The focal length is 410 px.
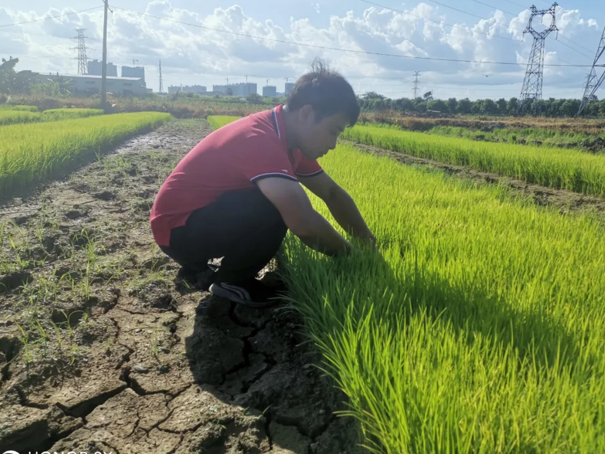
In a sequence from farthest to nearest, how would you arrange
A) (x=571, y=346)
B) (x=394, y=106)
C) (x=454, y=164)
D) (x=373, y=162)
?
(x=394, y=106) → (x=454, y=164) → (x=373, y=162) → (x=571, y=346)

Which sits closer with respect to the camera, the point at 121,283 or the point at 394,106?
the point at 121,283

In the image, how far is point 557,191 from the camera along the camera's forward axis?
5.22 meters

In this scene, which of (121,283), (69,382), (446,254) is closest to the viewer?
(69,382)

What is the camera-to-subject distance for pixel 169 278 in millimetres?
2347

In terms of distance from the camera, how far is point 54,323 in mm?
1749

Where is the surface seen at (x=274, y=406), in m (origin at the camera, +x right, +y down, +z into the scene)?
(-0.09, 0.56, 1.27)

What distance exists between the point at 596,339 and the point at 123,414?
1.38 m

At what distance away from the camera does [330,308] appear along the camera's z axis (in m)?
1.36

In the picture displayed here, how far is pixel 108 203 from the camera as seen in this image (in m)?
4.00

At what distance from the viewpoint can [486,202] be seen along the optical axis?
3.21 m

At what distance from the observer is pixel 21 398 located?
131 cm

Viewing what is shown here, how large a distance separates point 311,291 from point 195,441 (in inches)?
26.9

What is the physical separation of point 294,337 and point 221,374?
0.35m

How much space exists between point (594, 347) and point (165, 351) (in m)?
1.42

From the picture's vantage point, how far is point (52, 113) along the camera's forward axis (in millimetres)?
16527

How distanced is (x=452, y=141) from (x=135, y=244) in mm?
7834

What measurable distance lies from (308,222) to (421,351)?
0.70m

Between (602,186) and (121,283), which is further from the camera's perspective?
(602,186)

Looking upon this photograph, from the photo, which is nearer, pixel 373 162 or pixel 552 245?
pixel 552 245

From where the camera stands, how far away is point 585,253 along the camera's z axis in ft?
6.33

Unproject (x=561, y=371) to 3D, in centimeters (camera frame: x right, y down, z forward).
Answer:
(69, 38, 107)

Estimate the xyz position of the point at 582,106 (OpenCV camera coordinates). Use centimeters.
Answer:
(1602, -689, 2319)
